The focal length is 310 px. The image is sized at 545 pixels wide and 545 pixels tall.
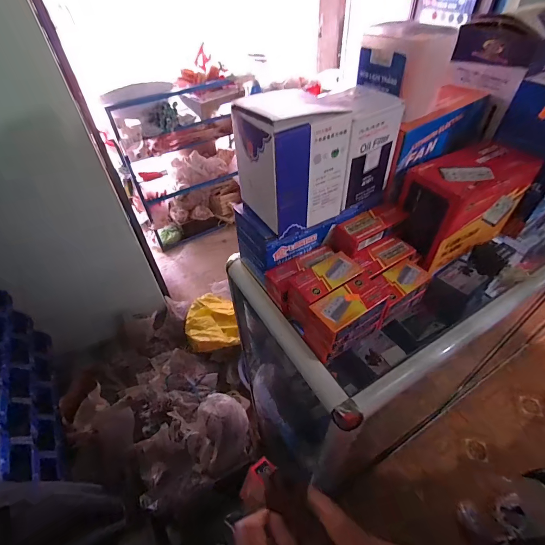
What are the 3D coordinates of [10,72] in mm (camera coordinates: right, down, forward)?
(-871, -664, 1038)

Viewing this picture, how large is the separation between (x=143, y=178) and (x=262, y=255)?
216.8cm

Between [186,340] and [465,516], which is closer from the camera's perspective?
[465,516]

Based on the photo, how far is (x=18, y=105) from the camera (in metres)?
1.141

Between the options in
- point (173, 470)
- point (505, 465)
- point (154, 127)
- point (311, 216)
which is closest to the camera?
point (311, 216)

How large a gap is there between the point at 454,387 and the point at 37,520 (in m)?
1.565

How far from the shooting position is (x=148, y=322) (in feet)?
5.649

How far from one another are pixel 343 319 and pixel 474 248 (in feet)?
1.207

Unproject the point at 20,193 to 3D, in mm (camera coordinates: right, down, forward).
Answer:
(-1006, -315, 1248)

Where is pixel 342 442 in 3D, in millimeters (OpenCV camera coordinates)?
(352, 850, 1566)

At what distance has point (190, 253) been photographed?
2374 millimetres

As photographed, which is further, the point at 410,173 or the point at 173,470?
the point at 173,470

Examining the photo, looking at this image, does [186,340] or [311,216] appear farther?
[186,340]

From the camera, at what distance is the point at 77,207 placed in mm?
1388

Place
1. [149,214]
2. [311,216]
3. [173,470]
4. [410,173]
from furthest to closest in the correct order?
[149,214] → [173,470] → [410,173] → [311,216]

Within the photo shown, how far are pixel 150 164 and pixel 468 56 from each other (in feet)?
7.912

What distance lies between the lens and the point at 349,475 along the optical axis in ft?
5.021

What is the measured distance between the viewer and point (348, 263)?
0.492 meters

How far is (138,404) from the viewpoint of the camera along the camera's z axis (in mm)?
1410

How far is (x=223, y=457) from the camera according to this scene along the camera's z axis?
1235 millimetres

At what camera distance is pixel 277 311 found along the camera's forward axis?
1.798 feet

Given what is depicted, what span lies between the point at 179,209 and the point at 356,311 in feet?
7.473

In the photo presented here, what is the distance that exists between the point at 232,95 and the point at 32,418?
6.573 ft
